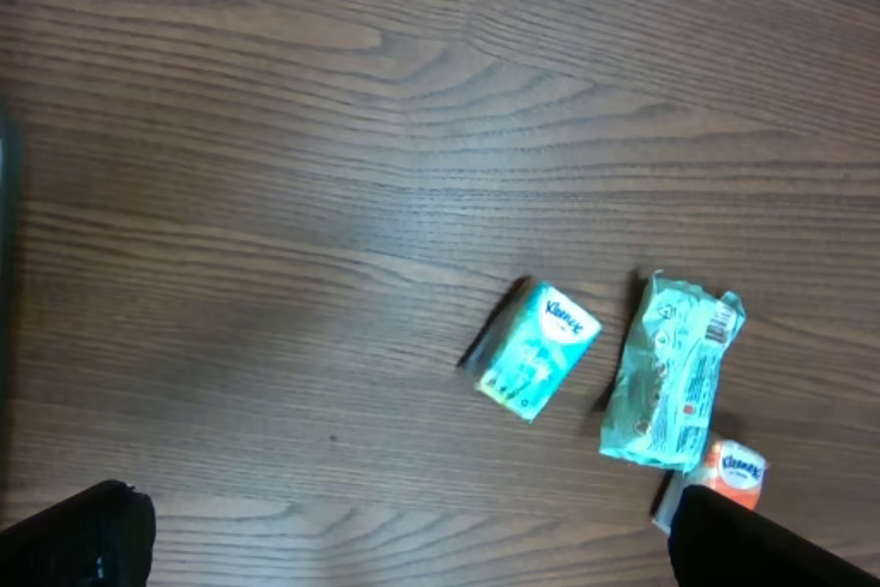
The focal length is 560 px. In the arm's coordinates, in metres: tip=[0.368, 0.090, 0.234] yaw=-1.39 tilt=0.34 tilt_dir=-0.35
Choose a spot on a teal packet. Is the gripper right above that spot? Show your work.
Teal packet: pixel (685, 332)
Where the gripper would land: (334, 300)
Error right in the picture ≈ 0.215 m
Error up in the picture ≈ -0.019 m
Picture right, in the arm's axes = (cos(yaw), sin(yaw)) = (cos(-1.39), sin(-1.39)) = (0.180, -0.984)
Picture up, in the arm's axes = (-sin(yaw), cos(yaw)) = (0.984, 0.180)
Move = error right * picture right + error up * picture up = 0.215 * (0.180, -0.984) + (-0.019) * (0.984, 0.180) = (0.020, -0.215) m
Target = tip + move = (0.368, 0.090) + (0.020, -0.215) = (0.388, -0.125) m
Distance to move = sqrt(0.020^2 + (-0.215)^2) = 0.216 m
Lined up (within 0.02 m)? 0.216 >= 0.02, so no
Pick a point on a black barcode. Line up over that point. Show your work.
Black barcode: pixel (723, 318)
Where the gripper would land: (334, 300)
Error right in the picture ≈ 0.243 m
Error up in the picture ≈ -0.011 m
Picture right, in the arm's axes = (cos(yaw), sin(yaw)) = (cos(-1.39), sin(-1.39)) = (0.180, -0.984)
Picture up, in the arm's axes = (-sin(yaw), cos(yaw)) = (0.984, 0.180)
Move = error right * picture right + error up * picture up = 0.243 * (0.180, -0.984) + (-0.011) * (0.984, 0.180) = (0.033, -0.241) m
Target = tip + move = (0.368, 0.090) + (0.033, -0.241) = (0.401, -0.151) m
Distance to move = sqrt(0.033^2 + (-0.241)^2) = 0.243 m
Lined up already (within 0.02 m)? 0.243 >= 0.02, so no
